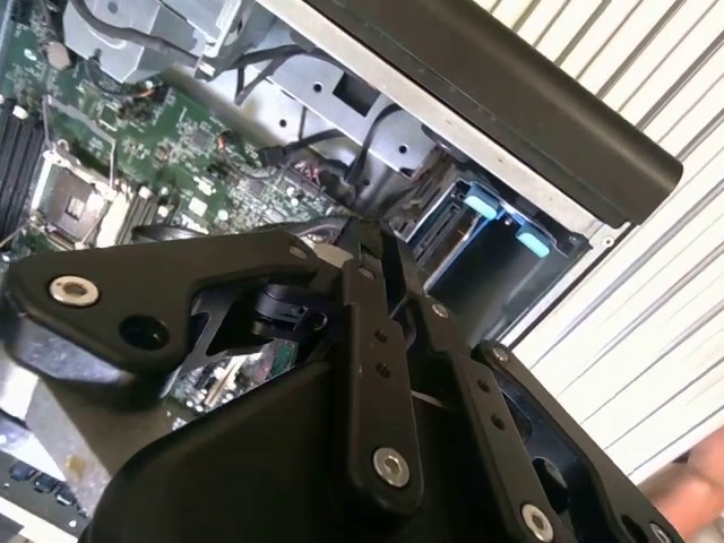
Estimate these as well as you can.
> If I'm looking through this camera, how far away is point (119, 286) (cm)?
Approximately 7.2 cm.
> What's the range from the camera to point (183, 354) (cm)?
That's 6.9 cm.
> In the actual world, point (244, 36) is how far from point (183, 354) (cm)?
Approximately 20.7 cm.
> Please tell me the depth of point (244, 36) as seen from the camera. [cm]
Roughly 22.5 cm from the viewpoint.
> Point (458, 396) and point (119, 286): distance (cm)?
My estimate is 6.4 cm.
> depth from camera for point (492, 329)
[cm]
It's 25.3 cm away.
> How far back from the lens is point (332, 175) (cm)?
The camera is 36.1 cm from point (332, 175).
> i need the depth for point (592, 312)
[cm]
I'd say 38.8 cm.
